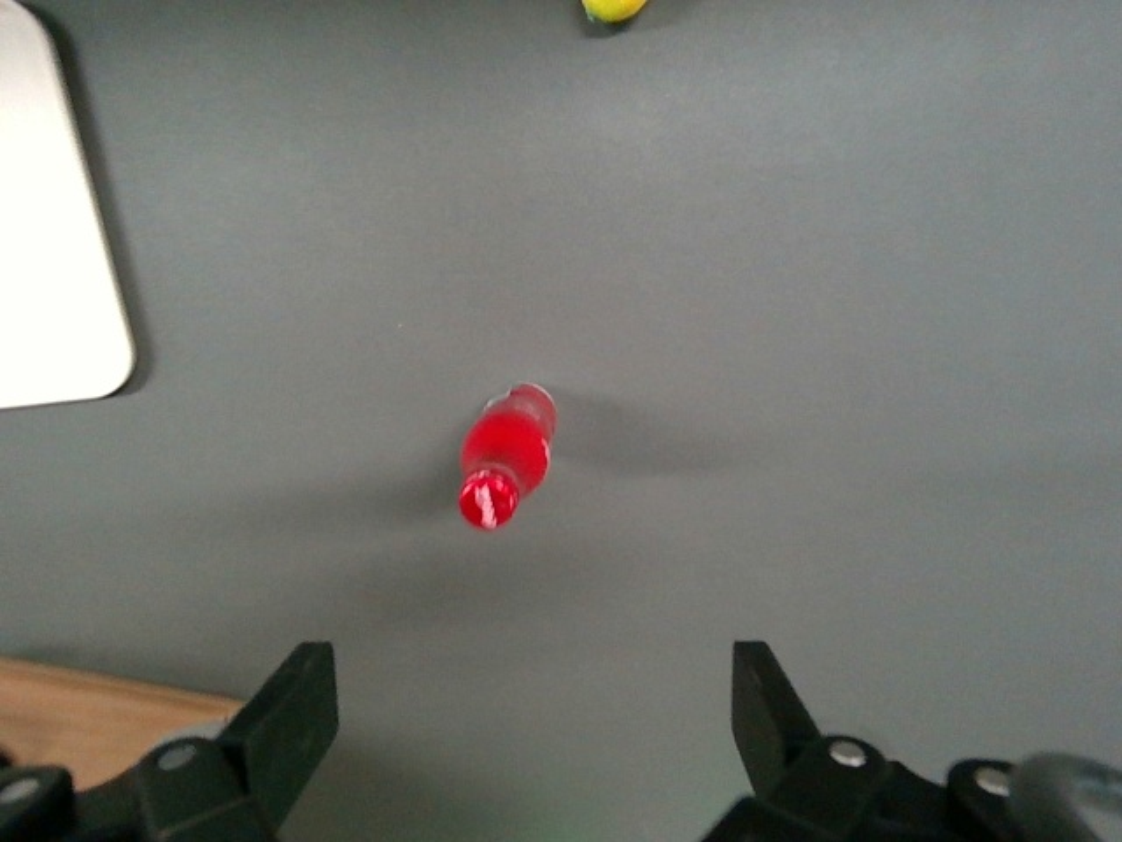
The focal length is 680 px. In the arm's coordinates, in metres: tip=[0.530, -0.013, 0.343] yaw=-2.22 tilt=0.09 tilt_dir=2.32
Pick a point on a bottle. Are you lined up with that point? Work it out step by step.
Bottle: at (507, 451)
Going straight down, the gripper lands at: (564, 393)
Error right in the image ≈ -0.026 m
Error up in the image ≈ -0.005 m
Image right, in the arm's axes = (cos(yaw), sin(yaw)) = (cos(-2.22), sin(-2.22)) = (-0.605, -0.797)
Image up, in the arm's axes = (-sin(yaw), cos(yaw)) = (0.797, -0.605)
Move = error right * image right + error up * image up = -0.026 * (-0.605, -0.797) + (-0.005) * (0.797, -0.605) = (0.012, 0.024) m
Goal = tip + move = (0.530, -0.013) + (0.012, 0.024) = (0.542, 0.011) m
Length of the move = sqrt(0.012^2 + 0.024^2) = 0.027 m
Lined up (within 0.02 m)? 0.027 >= 0.02, so no
